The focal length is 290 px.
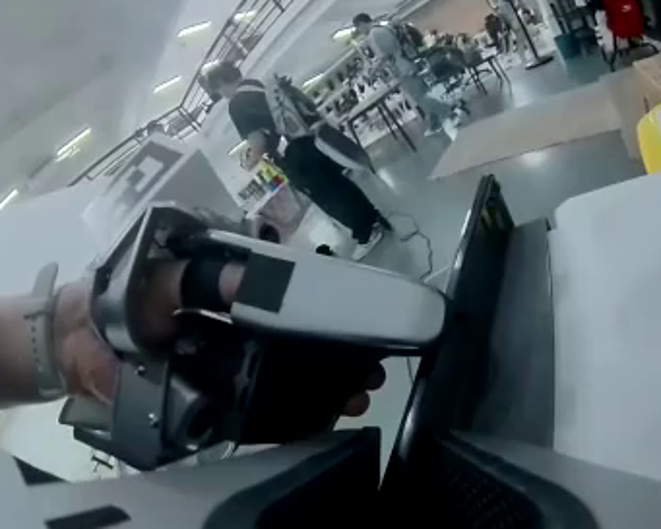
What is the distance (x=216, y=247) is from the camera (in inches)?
4.83

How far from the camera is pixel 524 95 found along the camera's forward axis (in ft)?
7.557

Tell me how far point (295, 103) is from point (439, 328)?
1861 millimetres

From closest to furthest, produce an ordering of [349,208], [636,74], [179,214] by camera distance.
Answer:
[179,214] → [636,74] → [349,208]

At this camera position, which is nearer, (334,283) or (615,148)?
(334,283)

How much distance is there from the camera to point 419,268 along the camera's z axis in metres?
1.634

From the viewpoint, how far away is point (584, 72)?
1818mm

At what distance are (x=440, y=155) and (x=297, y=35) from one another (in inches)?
147.81

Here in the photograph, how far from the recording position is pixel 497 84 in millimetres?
3052

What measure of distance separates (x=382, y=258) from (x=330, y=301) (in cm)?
195.1

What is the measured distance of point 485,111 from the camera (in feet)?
8.706

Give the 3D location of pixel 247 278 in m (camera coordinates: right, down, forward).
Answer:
(-0.031, 0.005, 0.110)

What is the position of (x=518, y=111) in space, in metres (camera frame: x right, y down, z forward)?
(1.620, -1.459, 2.157)

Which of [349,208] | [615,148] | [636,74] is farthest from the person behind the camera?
[349,208]

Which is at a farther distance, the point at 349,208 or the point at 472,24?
the point at 472,24

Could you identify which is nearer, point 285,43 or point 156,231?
point 156,231

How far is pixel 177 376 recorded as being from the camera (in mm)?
126

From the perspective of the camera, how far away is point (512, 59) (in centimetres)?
304.3

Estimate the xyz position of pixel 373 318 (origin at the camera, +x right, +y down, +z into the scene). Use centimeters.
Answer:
(1.4, 1.9, 10.0)

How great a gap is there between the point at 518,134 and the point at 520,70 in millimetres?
2090

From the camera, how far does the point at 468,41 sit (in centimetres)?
294.7

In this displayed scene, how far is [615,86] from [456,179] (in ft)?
4.905

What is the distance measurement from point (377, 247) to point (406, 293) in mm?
2140
